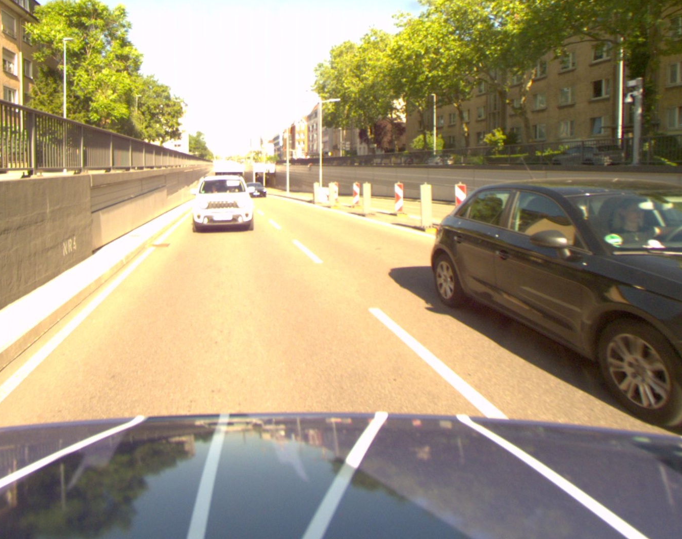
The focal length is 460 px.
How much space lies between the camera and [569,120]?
138ft

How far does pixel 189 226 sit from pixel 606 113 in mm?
34749

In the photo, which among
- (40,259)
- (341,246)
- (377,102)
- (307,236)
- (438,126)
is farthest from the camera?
(438,126)

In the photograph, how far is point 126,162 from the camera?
464 inches

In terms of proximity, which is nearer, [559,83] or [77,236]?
[77,236]

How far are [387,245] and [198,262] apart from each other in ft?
14.7

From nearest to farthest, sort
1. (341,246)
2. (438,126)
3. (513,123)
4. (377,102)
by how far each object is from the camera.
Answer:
(341,246) < (513,123) < (377,102) < (438,126)

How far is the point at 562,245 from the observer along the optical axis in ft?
18.3

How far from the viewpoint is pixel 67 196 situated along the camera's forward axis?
6383mm

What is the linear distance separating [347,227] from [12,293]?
11296 millimetres

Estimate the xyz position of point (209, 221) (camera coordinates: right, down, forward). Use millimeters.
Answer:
(-3705, -1282, 12512)

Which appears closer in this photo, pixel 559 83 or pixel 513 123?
pixel 559 83

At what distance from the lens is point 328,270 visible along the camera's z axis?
338 inches

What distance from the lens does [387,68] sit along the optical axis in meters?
51.1

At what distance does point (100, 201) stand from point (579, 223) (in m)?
7.98

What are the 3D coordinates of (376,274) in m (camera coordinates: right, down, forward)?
(0.48, 0.04, 8.24)

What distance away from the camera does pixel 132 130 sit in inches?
1837

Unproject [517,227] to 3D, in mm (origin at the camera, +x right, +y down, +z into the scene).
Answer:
(1530, -430, 4789)

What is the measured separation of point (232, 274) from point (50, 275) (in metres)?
3.07

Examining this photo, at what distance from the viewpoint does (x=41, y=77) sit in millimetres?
30465

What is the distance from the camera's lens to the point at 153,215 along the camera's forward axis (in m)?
15.1

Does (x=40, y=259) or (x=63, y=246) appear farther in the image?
(x=63, y=246)

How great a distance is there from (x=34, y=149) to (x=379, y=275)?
5.84m
